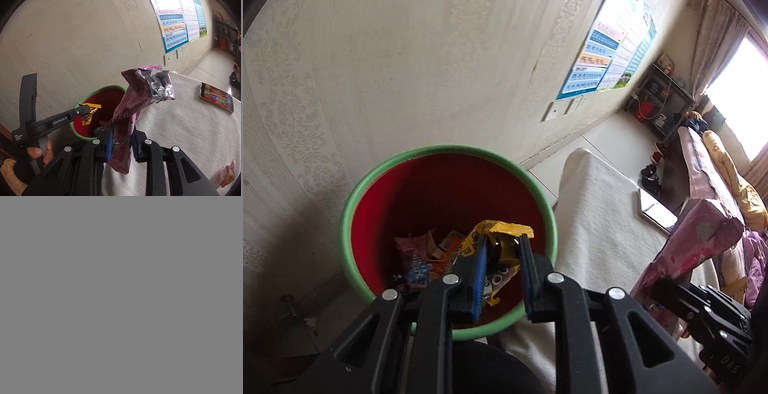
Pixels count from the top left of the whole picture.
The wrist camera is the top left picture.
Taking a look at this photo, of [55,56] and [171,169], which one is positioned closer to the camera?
[171,169]

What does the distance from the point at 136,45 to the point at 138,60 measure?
8.8cm

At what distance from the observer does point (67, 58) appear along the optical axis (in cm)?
33.1

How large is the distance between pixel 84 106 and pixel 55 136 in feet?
1.96

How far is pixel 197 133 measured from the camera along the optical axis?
169mm

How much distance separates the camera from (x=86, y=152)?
2.38 inches

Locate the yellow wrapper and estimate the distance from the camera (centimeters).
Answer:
(88, 117), 21.7 centimeters

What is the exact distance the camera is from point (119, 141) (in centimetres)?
10.2

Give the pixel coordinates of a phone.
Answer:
[217, 97]

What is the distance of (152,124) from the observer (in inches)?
9.55

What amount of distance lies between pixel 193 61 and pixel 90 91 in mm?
1174

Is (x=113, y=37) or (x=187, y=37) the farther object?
(x=187, y=37)

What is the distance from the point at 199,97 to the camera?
222 mm

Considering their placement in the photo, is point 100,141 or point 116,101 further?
point 116,101

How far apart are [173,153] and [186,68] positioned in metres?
1.06

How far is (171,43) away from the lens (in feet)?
1.68

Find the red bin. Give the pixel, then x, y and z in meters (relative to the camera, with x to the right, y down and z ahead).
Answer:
[105,99], at (-0.073, -0.010, 0.441)

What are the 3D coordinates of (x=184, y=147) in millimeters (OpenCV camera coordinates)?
(156, 113, 167)

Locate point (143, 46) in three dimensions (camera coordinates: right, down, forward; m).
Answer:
(0.130, -0.318, 0.454)

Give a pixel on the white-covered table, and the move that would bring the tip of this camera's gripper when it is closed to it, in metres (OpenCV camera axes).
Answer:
[188,128], offset (0.179, 0.034, 0.061)

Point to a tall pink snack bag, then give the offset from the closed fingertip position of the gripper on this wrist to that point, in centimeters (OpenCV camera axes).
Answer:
[135, 102], offset (1.1, -3.6, -5.4)

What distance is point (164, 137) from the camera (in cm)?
20.7
